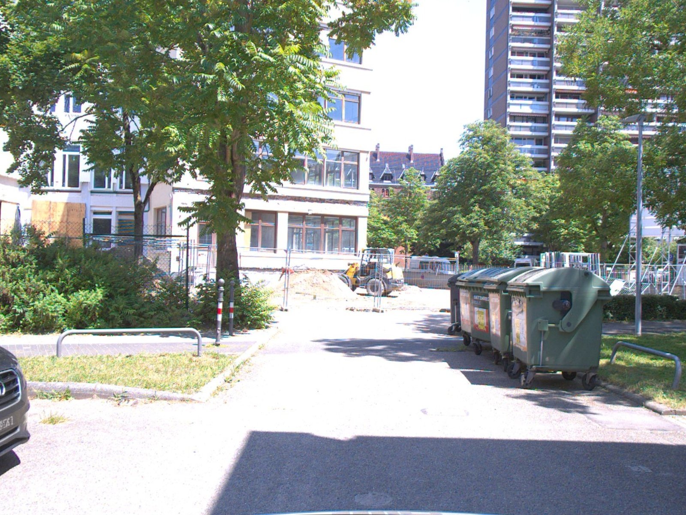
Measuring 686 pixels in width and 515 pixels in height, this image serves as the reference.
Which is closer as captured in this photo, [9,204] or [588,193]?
[588,193]

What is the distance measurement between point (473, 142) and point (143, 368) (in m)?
49.3

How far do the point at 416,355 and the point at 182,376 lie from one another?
15.1ft

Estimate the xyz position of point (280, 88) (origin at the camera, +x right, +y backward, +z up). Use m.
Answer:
(-1.12, -12.40, 2.89)

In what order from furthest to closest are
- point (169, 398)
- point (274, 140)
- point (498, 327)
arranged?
point (274, 140) > point (498, 327) > point (169, 398)

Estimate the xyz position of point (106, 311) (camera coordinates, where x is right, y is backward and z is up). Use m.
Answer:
(-4.58, -13.45, -1.00)

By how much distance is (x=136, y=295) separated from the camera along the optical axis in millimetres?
13940

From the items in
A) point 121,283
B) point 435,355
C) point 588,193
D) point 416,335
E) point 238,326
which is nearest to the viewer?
point 435,355

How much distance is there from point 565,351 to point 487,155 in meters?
47.5

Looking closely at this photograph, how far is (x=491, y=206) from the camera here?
181 feet

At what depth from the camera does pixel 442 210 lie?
55.2 metres

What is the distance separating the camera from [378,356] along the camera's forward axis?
36.9 feet

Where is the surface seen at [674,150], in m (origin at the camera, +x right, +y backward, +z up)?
(9.02, -18.73, 2.77)

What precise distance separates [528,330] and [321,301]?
68.3ft

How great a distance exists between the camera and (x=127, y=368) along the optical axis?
8712 mm

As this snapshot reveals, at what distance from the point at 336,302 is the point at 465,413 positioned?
2198cm

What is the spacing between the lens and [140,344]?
11.7 m

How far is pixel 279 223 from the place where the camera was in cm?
4389

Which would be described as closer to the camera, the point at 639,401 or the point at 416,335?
the point at 639,401

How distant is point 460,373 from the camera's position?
9623 millimetres

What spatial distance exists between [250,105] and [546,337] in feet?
23.8

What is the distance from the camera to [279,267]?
144ft

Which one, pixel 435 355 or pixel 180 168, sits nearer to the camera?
pixel 435 355
